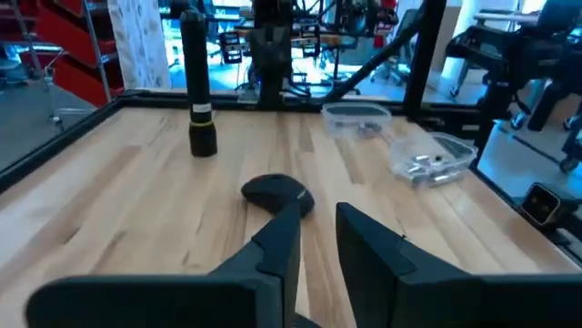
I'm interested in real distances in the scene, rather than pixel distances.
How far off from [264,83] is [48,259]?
56.1 cm

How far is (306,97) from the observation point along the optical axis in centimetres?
83.0

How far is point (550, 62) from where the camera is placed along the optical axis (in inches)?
25.04

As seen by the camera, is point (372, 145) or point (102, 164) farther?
point (372, 145)

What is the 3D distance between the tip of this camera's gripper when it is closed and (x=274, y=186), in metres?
0.300

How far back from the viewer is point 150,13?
287.5 centimetres

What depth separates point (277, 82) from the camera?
2.429ft

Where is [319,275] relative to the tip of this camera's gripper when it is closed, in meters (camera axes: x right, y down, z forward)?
(0.018, 0.095, 0.200)

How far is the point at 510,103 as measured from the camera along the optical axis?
2.766ft

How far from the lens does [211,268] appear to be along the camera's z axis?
0.312m

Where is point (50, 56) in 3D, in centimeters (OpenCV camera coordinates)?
(-247.7, -113.1, 296.9)

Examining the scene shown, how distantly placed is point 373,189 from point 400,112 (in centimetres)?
45.9

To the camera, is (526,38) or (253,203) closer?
(253,203)

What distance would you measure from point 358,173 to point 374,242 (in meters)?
0.439

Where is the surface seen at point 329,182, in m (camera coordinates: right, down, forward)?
(0.058, 0.025, 0.474)

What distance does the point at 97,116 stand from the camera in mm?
660

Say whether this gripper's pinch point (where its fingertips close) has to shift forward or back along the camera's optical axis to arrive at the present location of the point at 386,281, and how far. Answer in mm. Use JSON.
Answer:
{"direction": "back", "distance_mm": 48}

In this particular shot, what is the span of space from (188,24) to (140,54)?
9.594 feet

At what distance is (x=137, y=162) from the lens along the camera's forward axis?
1.666 ft

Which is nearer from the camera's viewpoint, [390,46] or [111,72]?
[390,46]

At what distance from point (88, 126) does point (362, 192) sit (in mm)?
583

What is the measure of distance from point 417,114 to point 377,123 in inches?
8.02

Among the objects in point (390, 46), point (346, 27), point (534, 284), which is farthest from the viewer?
point (346, 27)

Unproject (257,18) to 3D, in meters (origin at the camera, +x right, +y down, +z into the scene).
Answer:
(-0.067, -0.280, 0.554)

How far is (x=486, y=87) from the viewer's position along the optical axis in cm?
83.6

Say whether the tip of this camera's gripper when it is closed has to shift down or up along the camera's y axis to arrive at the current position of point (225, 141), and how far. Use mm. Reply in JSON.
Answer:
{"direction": "up", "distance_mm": 71}

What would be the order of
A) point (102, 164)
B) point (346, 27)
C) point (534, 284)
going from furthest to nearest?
point (346, 27) → point (102, 164) → point (534, 284)
